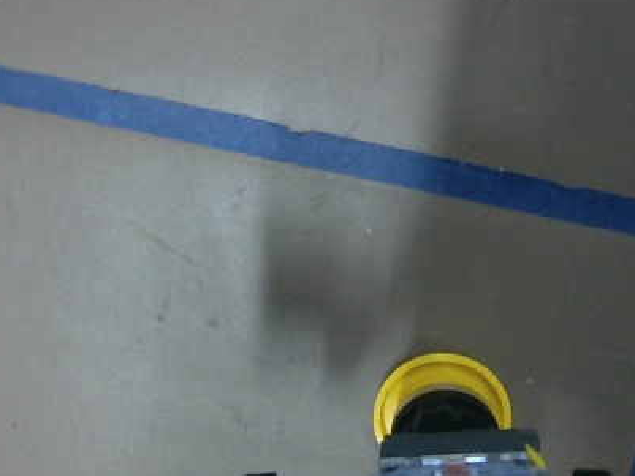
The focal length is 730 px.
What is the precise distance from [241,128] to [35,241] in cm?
6.6

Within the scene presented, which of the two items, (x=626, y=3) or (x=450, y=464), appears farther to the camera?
(x=626, y=3)

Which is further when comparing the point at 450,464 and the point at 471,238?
the point at 471,238

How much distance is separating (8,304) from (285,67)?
0.339 ft

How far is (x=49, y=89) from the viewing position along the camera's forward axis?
19.9cm

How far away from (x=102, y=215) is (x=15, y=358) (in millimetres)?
51

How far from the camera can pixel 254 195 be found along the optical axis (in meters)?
0.200

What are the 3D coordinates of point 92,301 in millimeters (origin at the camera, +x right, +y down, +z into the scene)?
(-63, 18, 211)

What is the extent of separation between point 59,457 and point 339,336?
0.092 m

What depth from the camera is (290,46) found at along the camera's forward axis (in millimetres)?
191

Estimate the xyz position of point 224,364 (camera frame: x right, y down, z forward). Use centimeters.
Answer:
(-2.6, 3.6, 21.1)

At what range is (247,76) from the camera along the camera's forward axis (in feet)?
0.636

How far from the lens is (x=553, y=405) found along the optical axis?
0.205 m

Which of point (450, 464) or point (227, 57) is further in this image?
point (227, 57)

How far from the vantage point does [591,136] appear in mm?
189

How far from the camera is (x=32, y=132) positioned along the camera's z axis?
0.202m

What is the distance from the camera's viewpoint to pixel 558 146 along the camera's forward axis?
0.624 feet

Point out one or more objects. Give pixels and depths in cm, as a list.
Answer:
- button [444,400]: 18.5 cm
